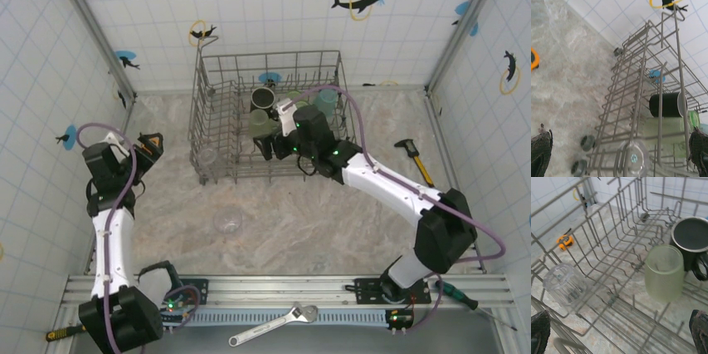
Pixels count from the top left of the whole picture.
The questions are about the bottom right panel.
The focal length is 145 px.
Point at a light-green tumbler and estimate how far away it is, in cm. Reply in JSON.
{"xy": [663, 273], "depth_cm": 22.2}
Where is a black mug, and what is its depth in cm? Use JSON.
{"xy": [693, 238], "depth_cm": 26.9}
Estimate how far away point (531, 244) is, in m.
0.243
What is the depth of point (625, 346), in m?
0.299
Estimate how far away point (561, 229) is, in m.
0.616
